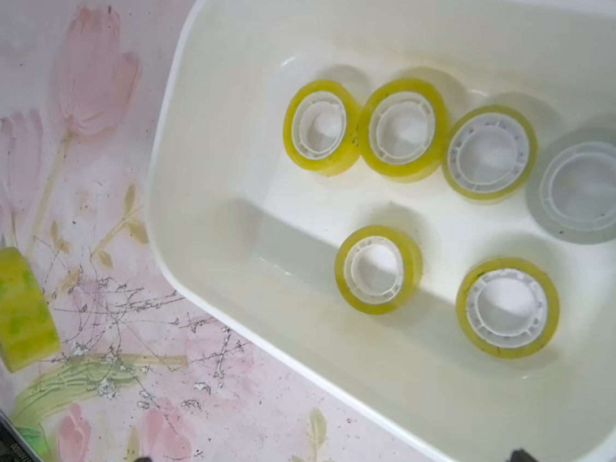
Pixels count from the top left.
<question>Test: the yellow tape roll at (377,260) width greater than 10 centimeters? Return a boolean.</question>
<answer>false</answer>
